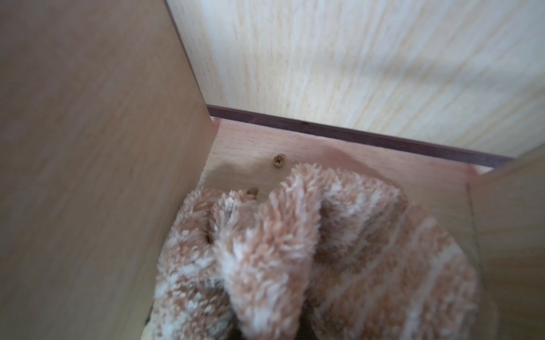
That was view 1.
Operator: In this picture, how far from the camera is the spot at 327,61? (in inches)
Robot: I'd estimate 3.3 in.
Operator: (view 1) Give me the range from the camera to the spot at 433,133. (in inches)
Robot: Somewhere near 4.1 in.
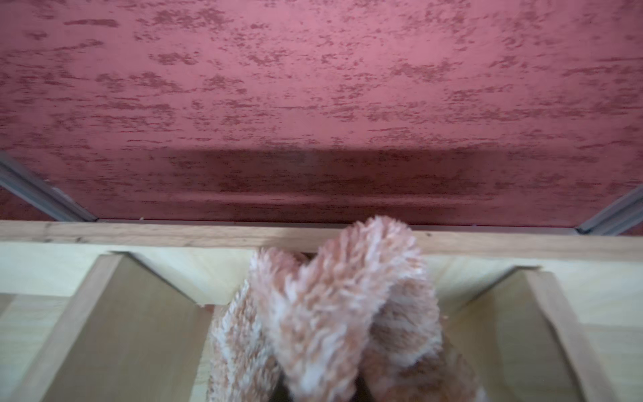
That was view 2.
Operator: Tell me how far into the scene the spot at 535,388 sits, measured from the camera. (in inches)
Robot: Somewhere near 3.2 in.
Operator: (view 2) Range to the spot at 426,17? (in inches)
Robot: Close to 9.4 in.
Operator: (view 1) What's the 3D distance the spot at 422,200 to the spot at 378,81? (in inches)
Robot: Roughly 3.4 in.
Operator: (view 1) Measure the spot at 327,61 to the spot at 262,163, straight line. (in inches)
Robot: It's about 3.0 in.
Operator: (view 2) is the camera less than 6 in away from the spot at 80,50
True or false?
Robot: false
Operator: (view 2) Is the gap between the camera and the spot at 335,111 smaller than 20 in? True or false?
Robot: true
